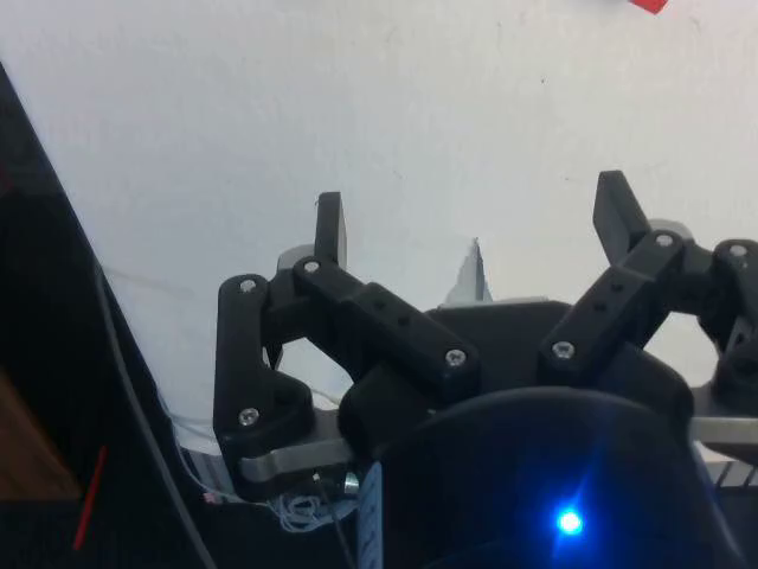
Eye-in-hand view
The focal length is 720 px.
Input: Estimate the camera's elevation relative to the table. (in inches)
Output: The lens's height over the table is 20.6 inches.
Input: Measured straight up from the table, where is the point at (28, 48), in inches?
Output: The point at (28, 48) is 0.0 inches above the table.
